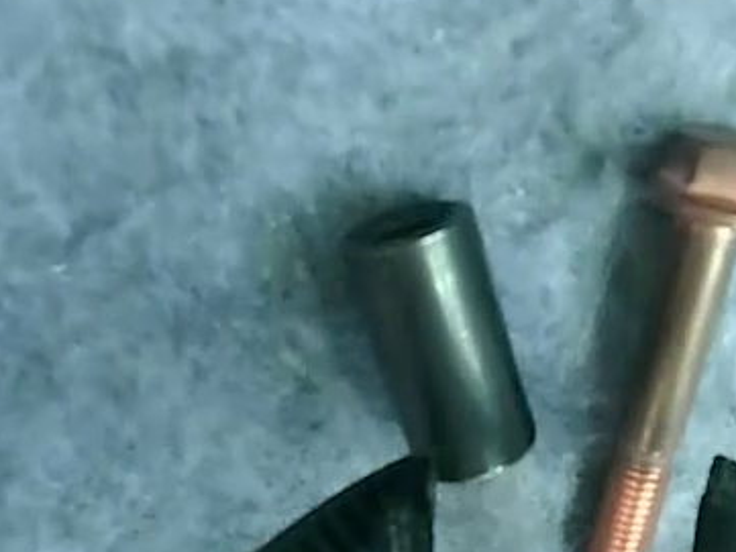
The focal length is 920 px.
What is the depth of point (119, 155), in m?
0.117
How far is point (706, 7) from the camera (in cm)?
12.0
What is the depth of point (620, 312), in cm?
13.3
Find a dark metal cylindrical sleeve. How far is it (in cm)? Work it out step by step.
Location: (421, 267)
Opposite edges: (401, 208), (483, 473)
Size in the image = sqrt((483 - 401)^2 + (473 - 208)^2) = 277 px
Actual size ≈ 3.7 cm
Depth = focal length * actual size / size in the image = 920 * 3.7 / 277 = 12.3 cm
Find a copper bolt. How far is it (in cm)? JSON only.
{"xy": [722, 180], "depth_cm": 11.3}
